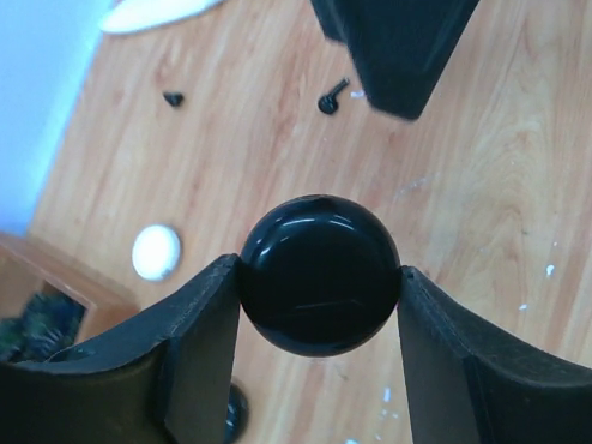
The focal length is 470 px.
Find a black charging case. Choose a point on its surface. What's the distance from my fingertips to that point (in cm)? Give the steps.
Where the fingertips would meet: pixel (319, 270), depth ~ 14.9 cm
Black charging case: pixel (316, 268), depth ~ 13.2 cm
Forward = object depth - fingertip depth = 13.2 - 14.9 = -1.7 cm
Right of the fingertips ~ -0.1 cm
Down from the fingertips ~ -0.3 cm
Straight-line distance = sqrt(forward**2 + right**2 + down**2) = sqrt((-1.7)**2 + (-0.1)**2 + (-0.3)**2) = 1.7 cm
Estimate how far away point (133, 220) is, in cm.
46.9
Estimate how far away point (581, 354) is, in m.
0.250
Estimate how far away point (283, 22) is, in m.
0.433
